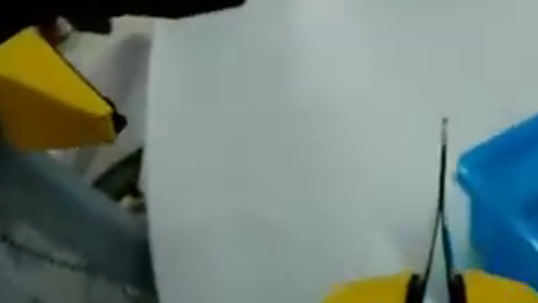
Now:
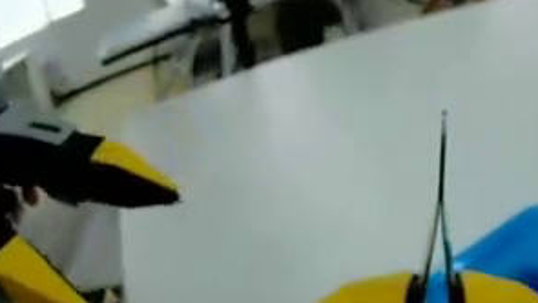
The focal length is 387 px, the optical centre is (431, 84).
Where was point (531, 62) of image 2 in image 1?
out of view
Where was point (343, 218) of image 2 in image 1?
[395, 87]
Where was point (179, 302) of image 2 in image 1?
[202, 173]
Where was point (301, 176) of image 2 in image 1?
[348, 47]
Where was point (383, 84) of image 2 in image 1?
out of view
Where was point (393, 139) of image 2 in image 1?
[447, 20]
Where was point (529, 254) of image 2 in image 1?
out of view
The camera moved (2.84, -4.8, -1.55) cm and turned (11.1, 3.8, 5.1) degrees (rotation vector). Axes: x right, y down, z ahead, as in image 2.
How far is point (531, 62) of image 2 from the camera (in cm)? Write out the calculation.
In image 1: out of view, so can't triangulate
Estimated depth ≈ 57.9 cm
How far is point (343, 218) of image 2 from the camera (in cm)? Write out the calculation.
In image 1: (395, 87)
Lens distortion: too large to triangulate
Estimated depth ≈ 29.8 cm
